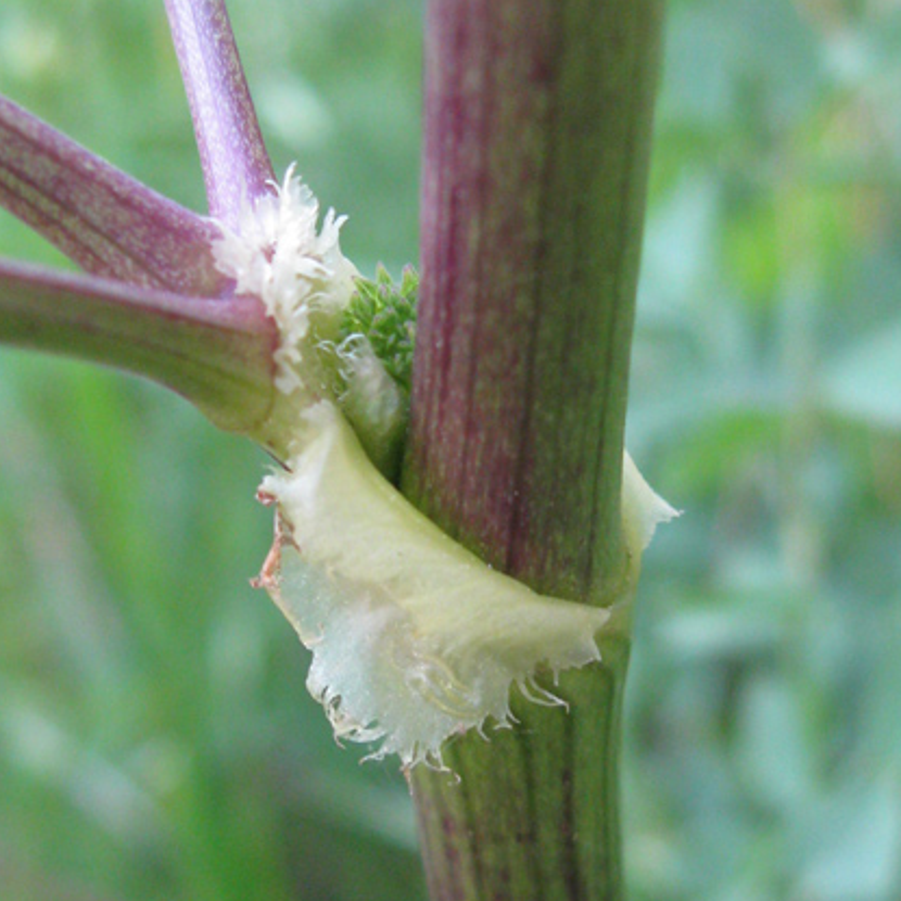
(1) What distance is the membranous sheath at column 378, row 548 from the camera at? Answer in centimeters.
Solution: approx. 7.8 centimeters
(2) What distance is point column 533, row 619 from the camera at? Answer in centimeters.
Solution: approx. 7.9 centimeters
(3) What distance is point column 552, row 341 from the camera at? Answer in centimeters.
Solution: approx. 7.5 centimeters
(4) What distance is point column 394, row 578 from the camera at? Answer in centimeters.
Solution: approx. 7.9 centimeters
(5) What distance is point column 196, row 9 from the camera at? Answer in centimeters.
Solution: approx. 8.3 centimeters
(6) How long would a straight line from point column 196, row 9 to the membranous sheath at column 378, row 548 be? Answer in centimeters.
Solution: approx. 2.0 centimeters
